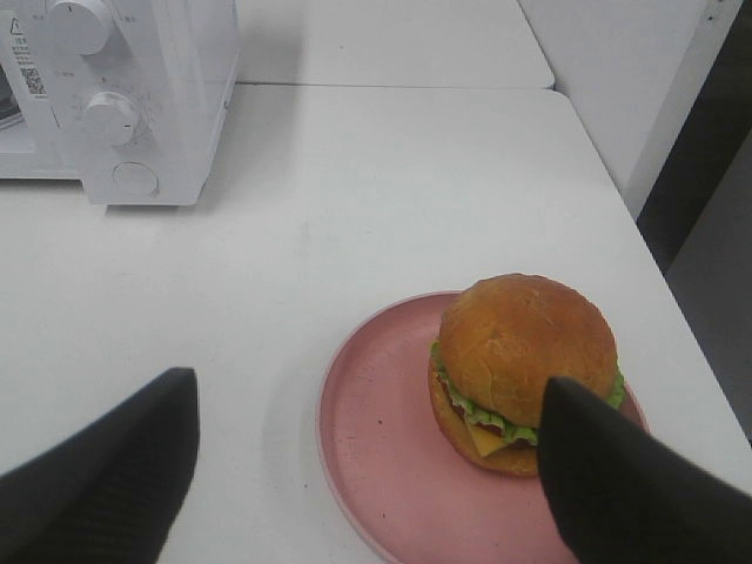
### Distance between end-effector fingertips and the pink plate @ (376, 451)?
The fingertips are 26.4 centimetres from the pink plate @ (376, 451).

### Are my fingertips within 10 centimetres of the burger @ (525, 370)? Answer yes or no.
No

